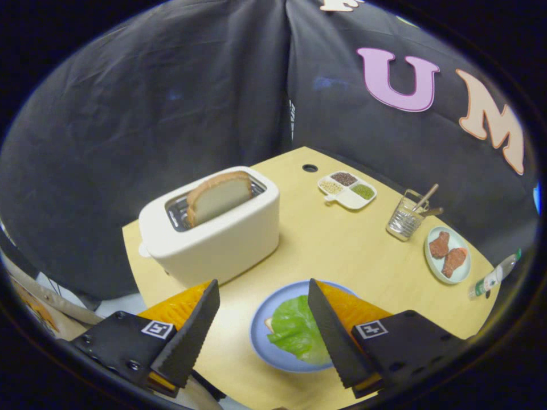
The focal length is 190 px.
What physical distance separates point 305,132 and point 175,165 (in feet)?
1.99

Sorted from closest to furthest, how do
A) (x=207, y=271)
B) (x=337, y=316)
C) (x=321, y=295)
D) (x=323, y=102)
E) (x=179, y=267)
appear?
(x=337, y=316) → (x=321, y=295) → (x=179, y=267) → (x=207, y=271) → (x=323, y=102)

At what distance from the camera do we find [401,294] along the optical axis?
0.28 meters

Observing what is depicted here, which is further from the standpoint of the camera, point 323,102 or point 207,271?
point 323,102

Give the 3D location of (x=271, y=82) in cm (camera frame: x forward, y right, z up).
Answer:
(64.8, -0.7, 61.7)

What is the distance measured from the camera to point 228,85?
573mm

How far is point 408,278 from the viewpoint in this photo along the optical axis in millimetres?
311

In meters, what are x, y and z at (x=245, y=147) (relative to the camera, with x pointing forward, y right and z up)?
(0.807, -0.124, 0.299)

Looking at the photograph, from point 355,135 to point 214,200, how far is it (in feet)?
2.21

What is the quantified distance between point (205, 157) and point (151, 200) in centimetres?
31.7

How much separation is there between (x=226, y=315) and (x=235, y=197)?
0.24 meters

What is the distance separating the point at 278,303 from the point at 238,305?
7.6cm

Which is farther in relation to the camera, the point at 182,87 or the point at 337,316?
the point at 182,87

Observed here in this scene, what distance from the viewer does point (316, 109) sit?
2.313 ft

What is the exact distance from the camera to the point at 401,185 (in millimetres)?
614

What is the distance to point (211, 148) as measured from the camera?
0.72 meters

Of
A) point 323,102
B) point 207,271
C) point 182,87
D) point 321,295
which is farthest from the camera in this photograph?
point 323,102

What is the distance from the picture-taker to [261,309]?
25.3 centimetres

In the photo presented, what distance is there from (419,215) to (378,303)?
9.37 inches

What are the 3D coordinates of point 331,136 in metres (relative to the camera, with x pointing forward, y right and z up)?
(0.743, 0.253, 0.344)

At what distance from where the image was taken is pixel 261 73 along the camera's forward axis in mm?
599

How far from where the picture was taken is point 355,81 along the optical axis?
1.632ft

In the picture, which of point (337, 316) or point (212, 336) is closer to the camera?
point (337, 316)
